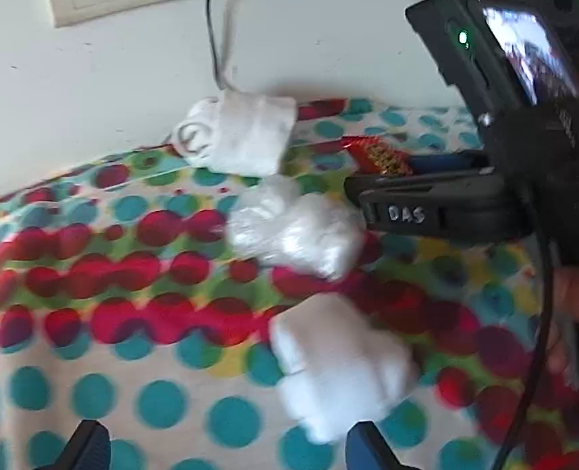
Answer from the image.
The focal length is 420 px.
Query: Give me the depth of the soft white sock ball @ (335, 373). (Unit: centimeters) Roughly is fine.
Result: Approx. 14 cm.
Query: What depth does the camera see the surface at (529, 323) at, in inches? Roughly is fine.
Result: Approx. 8 in.
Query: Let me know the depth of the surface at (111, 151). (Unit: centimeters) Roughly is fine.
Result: Approx. 30 cm.
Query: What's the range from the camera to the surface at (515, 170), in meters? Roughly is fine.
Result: Approx. 0.14 m.
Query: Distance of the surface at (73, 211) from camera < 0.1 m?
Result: No.
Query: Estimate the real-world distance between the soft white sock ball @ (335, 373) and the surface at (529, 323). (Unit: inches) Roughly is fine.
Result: Approx. 6 in.
